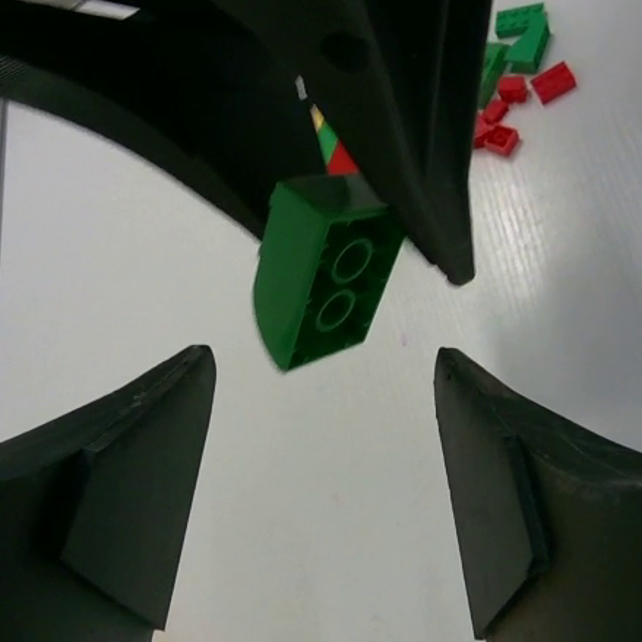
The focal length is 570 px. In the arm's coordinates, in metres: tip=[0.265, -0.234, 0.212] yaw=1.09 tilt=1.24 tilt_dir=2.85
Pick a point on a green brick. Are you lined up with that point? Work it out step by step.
Green brick: at (331, 243)
Going straight down, the gripper lands at: (513, 426)
Gap right in the picture ≈ 0.013 m, after correcting for the viewing angle (in raw pixels, the point is left of the landing spot)
Gap up in the picture ≈ 0.025 m
Picture right, in the arm's axes = (cos(yaw), sin(yaw)) = (cos(1.09), sin(1.09)) = (0.462, 0.887)
Picture up, in the arm's axes = (-sin(yaw), cos(yaw)) = (-0.887, 0.462)
Move = gap right * picture right + gap up * picture up = 0.013 * (0.462, 0.887) + 0.025 * (-0.887, 0.462) = (-0.016, 0.023) m
New position = tip + move = (0.265, -0.234) + (-0.016, 0.023) = (0.249, -0.211) m
Length of the move = sqrt((-0.016)^2 + 0.023^2) = 0.028 m
Lined up (within 0.02 m)? 0.028 >= 0.02, so no
